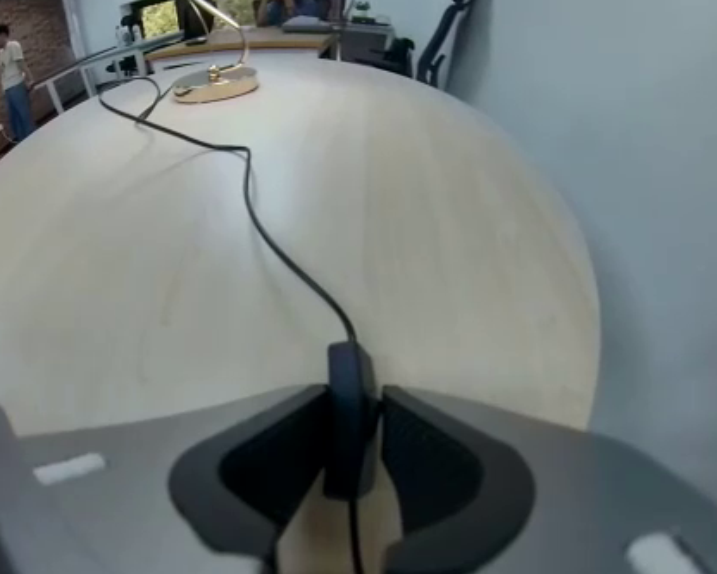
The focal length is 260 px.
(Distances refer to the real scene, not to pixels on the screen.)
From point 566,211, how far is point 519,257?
0.13 meters

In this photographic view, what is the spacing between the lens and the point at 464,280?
0.525ft

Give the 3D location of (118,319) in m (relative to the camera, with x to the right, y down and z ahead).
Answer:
(-0.137, 0.022, 0.116)

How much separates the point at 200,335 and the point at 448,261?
0.508ft

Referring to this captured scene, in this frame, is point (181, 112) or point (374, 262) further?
point (181, 112)

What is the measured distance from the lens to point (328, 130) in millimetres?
265

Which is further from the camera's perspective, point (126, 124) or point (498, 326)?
point (126, 124)

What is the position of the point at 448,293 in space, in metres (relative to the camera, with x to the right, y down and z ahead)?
(0.055, 0.005, 0.152)

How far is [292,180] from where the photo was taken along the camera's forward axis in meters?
0.20

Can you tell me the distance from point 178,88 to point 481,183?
46.2 centimetres

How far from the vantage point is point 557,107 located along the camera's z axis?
1.737 feet

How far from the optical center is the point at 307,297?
0.463ft

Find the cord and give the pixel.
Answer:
(286, 259)

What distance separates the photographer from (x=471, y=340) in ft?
0.45

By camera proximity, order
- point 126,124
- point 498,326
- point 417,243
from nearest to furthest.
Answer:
point 498,326
point 417,243
point 126,124

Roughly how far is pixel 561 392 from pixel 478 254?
103mm

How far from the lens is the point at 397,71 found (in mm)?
1058

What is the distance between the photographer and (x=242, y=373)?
11.4 centimetres
